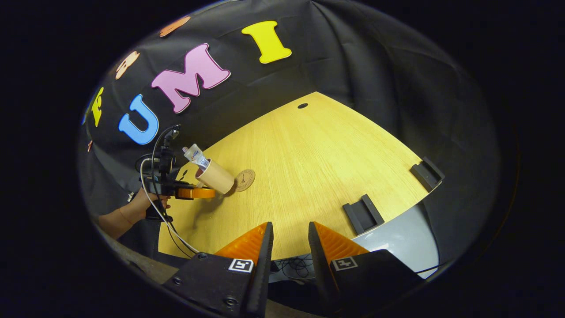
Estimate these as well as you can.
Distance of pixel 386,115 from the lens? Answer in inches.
20.4 inches.
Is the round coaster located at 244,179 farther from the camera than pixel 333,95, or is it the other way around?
Pixel 333,95.
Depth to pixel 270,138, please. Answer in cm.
53.0 centimetres.
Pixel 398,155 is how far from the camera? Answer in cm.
22.6 centimetres.
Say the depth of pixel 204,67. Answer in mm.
426 millimetres.
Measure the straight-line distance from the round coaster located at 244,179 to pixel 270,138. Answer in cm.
20.8 centimetres.
